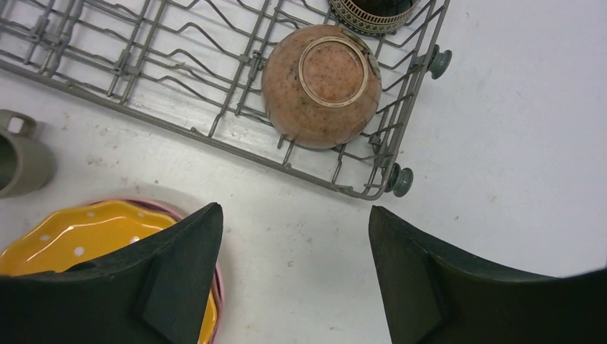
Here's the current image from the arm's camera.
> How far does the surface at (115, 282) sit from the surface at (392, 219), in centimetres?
approx 9.3 cm
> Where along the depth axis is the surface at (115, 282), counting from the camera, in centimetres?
Close to 6.3 cm.
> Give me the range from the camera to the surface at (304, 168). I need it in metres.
About 0.356 m.
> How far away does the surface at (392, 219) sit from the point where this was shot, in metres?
Looks like 0.120 m.
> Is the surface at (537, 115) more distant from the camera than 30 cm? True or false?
True.
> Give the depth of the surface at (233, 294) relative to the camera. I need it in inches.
13.5 in.
